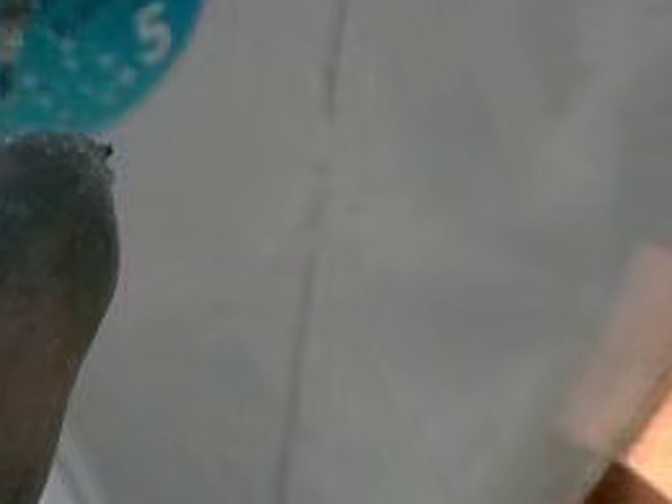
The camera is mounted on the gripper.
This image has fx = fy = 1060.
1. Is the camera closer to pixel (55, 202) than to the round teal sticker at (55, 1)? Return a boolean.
true
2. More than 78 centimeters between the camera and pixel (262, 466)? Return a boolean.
false
